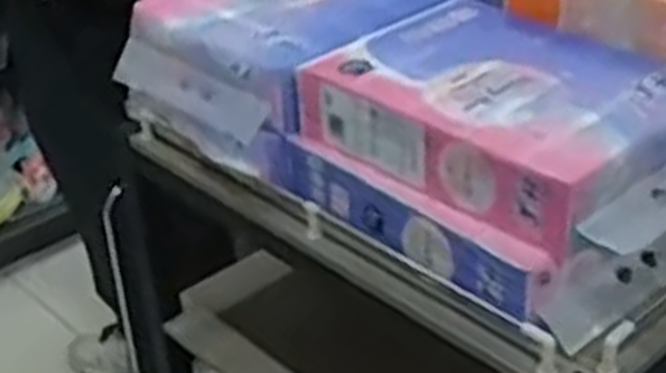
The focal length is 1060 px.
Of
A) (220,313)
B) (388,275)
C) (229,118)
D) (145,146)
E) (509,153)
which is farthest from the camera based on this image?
(220,313)

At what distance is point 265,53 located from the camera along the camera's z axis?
1254 mm

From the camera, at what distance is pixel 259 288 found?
5.000ft

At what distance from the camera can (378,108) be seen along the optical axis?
1109 mm

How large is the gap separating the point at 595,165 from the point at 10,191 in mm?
1926

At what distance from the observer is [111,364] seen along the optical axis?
2251mm

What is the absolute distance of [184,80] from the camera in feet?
4.343

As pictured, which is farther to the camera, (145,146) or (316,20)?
(145,146)

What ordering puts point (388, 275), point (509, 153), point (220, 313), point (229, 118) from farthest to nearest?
point (220, 313)
point (229, 118)
point (388, 275)
point (509, 153)

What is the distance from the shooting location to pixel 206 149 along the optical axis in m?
1.314

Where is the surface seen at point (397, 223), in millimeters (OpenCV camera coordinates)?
(69, 39, 1132)

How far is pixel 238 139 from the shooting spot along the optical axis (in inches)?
49.92

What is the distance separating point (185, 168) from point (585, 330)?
1.876 ft

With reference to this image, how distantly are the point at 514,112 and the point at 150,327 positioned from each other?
0.784 m

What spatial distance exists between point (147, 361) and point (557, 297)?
2.945 feet

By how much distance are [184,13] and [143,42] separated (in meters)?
0.078

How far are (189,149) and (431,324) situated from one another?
43.1 centimetres

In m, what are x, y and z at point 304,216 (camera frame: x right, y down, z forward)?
(-0.033, 0.035, 1.212)

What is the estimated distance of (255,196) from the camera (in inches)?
50.25

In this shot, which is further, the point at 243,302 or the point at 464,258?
the point at 243,302

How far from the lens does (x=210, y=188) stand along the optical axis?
4.389 feet

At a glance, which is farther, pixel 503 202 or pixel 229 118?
pixel 229 118

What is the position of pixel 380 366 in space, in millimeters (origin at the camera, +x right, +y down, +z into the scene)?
(66, 250, 1464)
